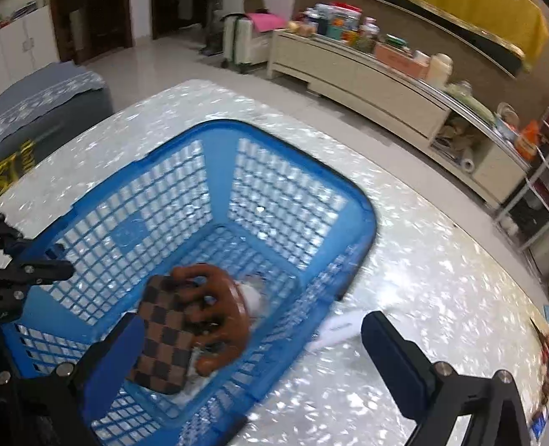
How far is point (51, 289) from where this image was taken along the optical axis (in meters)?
0.15

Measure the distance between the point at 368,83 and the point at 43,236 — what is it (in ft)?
5.29

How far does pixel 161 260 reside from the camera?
0.27 m

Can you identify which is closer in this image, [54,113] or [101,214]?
[101,214]

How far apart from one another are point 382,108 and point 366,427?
1.57 metres

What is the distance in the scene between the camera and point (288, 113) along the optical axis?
4.649 ft

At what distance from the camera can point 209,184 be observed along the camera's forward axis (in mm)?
274

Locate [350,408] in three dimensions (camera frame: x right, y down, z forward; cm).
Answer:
(8.7, 19.6, 21.6)

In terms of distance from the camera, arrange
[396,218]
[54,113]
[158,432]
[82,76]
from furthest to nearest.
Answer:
1. [82,76]
2. [54,113]
3. [396,218]
4. [158,432]

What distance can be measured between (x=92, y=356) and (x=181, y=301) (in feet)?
0.49

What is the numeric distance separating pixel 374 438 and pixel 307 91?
1.84 m

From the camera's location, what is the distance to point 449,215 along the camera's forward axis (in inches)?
44.94

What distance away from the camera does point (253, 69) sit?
1.79m

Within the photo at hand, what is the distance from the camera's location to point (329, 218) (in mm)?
231

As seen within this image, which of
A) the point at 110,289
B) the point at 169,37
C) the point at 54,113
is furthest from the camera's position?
the point at 169,37

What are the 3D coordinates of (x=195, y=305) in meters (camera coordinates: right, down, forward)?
(-0.067, 0.070, 0.204)

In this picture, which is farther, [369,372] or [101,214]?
[369,372]

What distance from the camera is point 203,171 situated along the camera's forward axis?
0.835ft

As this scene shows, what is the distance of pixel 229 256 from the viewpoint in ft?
0.98

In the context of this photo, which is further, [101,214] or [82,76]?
[82,76]

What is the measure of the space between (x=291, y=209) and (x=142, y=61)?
8.634 ft

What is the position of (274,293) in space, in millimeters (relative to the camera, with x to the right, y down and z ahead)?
(0, 79, 280)

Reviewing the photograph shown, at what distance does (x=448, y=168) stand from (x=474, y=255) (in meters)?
1.23
